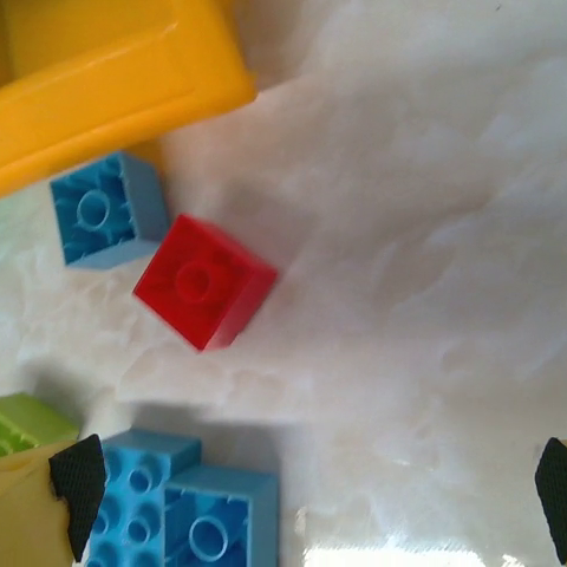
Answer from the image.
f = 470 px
Prompt: If the blue brick at x=109, y=203 were moved to the opposite side of the gripper, would it then be to the right of the gripper from the camera's view?
Response: yes

Prompt: If a plate must go to the right of both the green brick at x=10, y=424 and the blue brick at x=109, y=203 in the image, which one must it go beside, the blue brick at x=109, y=203 or the green brick at x=10, y=424?
Response: the blue brick

Prompt: From the camera's view, to which side is the green brick at x=10, y=424 displaced from the gripper, right or left?
Response: left

